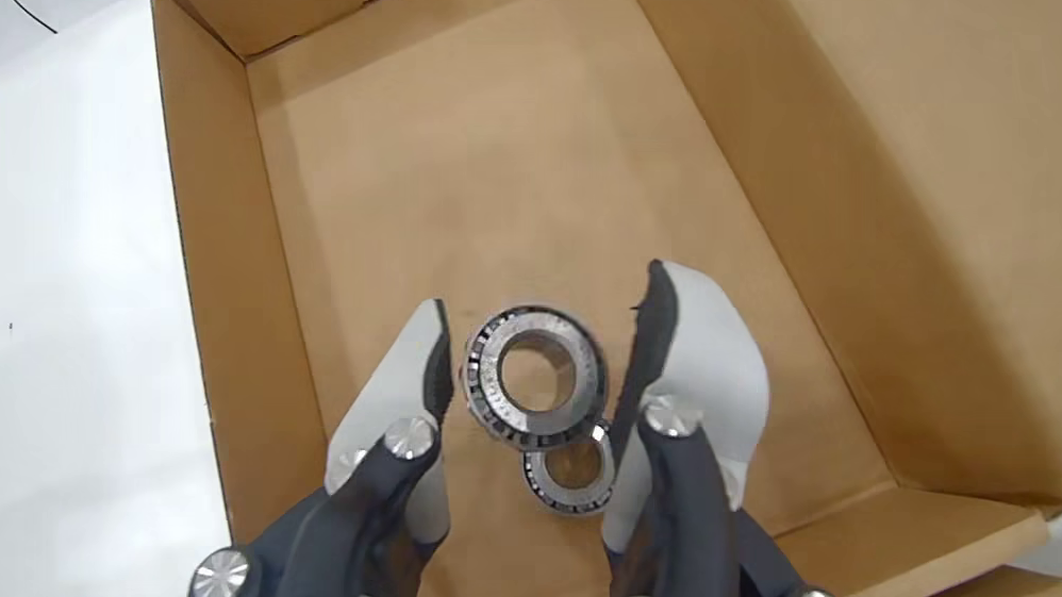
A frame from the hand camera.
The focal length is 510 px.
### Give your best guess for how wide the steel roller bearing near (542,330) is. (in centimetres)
3.4 centimetres

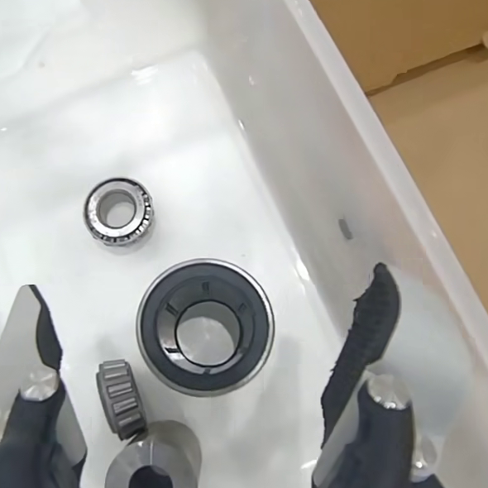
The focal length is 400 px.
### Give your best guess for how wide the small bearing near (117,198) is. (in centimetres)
3.7 centimetres

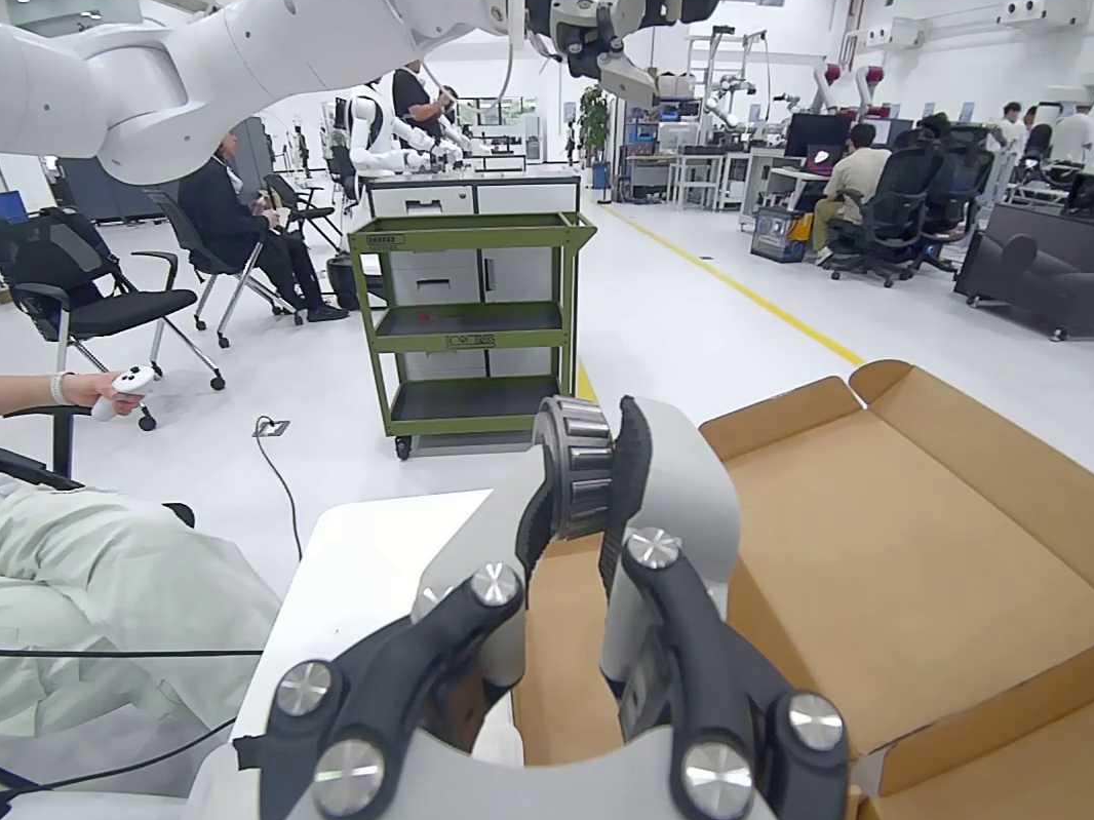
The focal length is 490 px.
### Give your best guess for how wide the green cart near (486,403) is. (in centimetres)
63.2 centimetres

